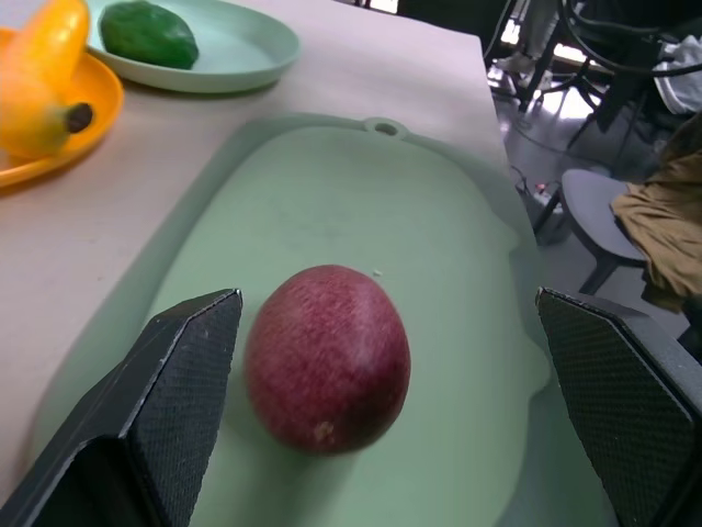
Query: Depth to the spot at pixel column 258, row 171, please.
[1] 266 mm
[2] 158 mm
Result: 1
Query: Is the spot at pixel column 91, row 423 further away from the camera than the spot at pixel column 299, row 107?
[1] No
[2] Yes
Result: 1
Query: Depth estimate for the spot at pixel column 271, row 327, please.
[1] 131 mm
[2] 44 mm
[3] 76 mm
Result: 1
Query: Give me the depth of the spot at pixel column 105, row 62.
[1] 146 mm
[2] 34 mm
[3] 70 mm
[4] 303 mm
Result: 4
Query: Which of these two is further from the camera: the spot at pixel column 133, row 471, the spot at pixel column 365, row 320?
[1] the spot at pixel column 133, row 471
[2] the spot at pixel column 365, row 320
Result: 2
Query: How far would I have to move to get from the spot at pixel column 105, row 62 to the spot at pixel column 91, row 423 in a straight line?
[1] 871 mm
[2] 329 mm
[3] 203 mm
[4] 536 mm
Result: 2
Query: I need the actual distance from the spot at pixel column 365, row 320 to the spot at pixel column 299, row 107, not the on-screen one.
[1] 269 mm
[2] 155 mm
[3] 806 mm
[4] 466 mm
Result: 1
